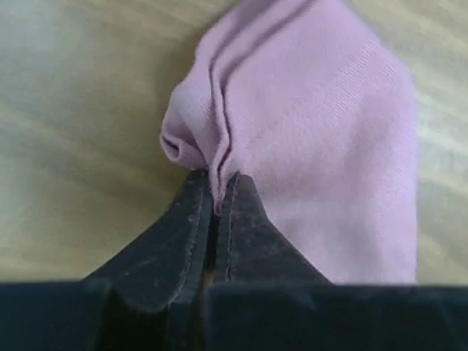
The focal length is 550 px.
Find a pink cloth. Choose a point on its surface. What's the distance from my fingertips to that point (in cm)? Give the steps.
Where the fingertips would meet: at (222, 183), depth ≈ 14.9 cm
Pink cloth: at (293, 99), depth ≈ 14.9 cm
Ahead = object depth − fingertip depth = 14.9 − 14.9 = 0.0 cm
Right of the fingertips ≈ 1.9 cm
Down from the fingertips ≈ -2.3 cm
Distance = √(ahead² + right² + down²) = √(0.0² + 1.9² + (-2.3)²) = 3.0 cm
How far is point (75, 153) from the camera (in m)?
0.147
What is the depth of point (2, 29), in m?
0.136
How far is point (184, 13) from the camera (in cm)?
14.4
